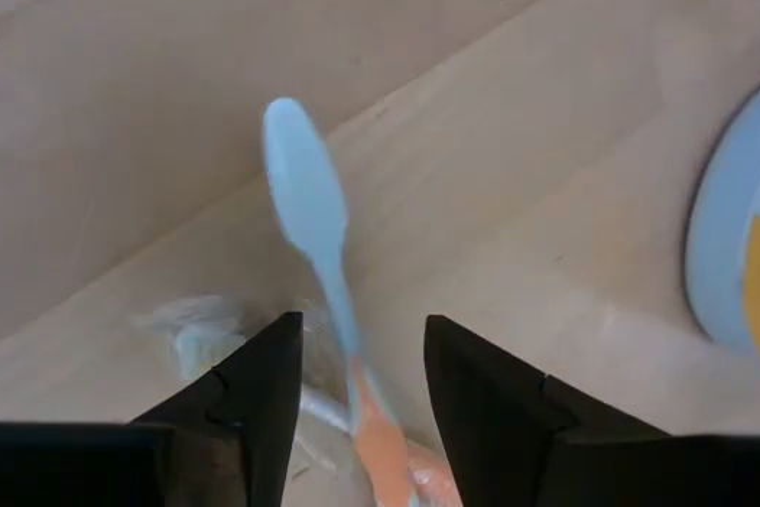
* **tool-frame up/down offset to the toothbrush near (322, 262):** 1.5 cm up
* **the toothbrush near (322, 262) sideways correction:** 0.9 cm to the left
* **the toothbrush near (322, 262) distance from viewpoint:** 11.1 cm
